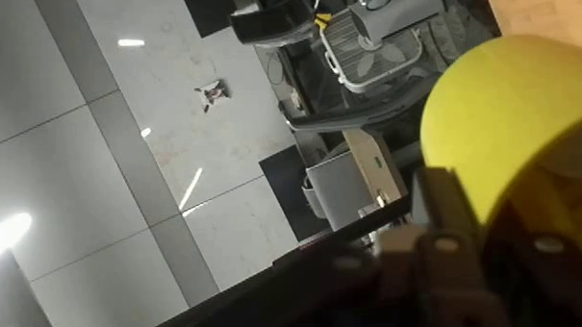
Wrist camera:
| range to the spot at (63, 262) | 5824 mm |
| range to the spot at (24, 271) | 5844 mm |
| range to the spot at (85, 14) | 5519 mm |
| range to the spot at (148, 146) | 5734 mm |
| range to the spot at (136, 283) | 5883 mm |
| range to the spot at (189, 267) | 5898 mm |
